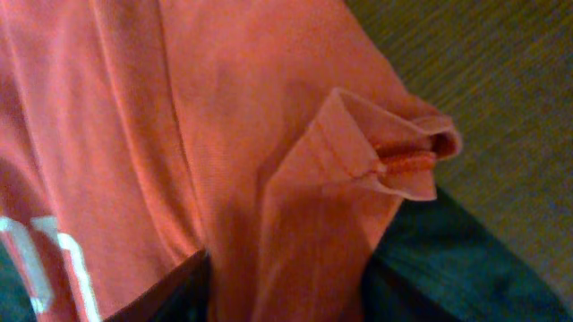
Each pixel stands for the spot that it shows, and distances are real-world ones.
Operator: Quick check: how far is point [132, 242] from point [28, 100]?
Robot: 7.9cm
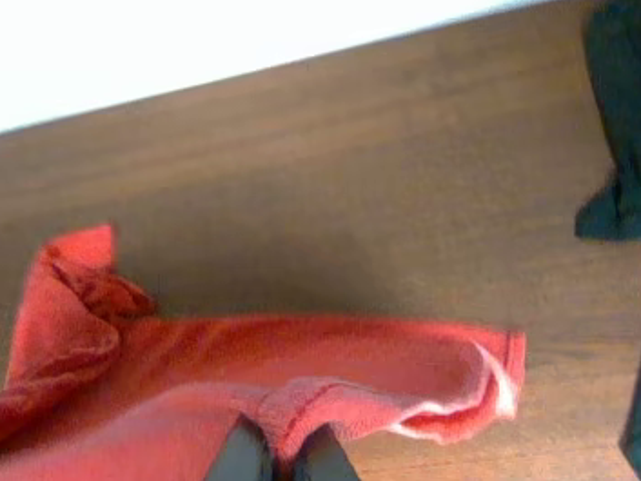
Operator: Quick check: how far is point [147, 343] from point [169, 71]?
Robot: 35.3cm
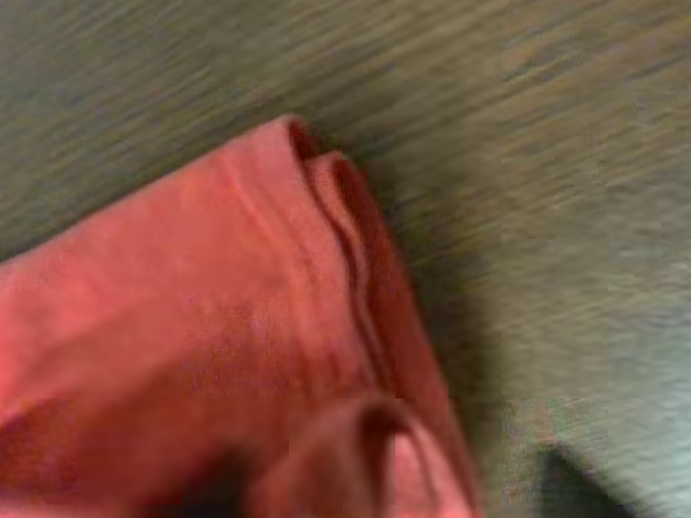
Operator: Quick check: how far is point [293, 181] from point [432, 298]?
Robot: 3.8cm
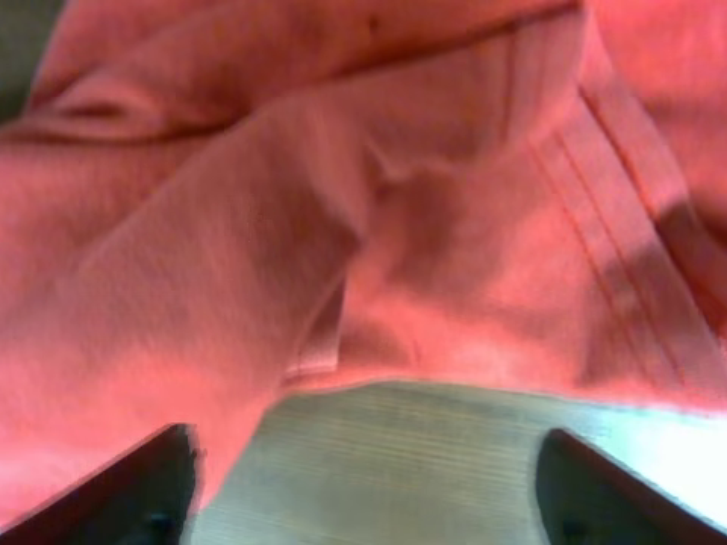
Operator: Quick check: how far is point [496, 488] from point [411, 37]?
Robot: 13.7cm
